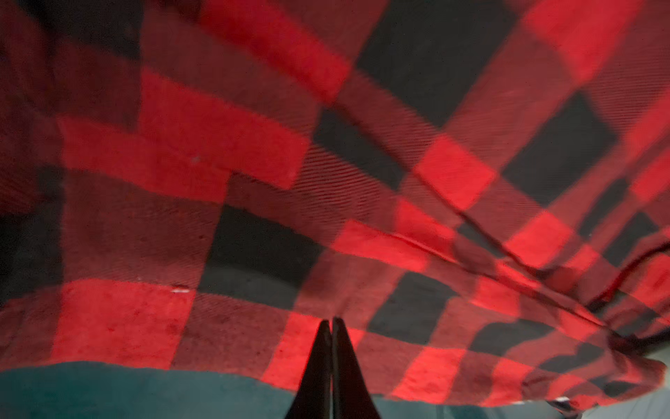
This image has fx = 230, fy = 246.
Operator: Depth of the point at (211, 167) from the viewer? [centimeters] Leave out the unit.
Robot: 7.9
Operator: What's the range from the camera to the cloth at (253, 145)? [centimeters] Leave out the unit.
Robot: 8.0
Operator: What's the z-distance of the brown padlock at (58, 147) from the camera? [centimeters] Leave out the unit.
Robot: Brown padlock not visible
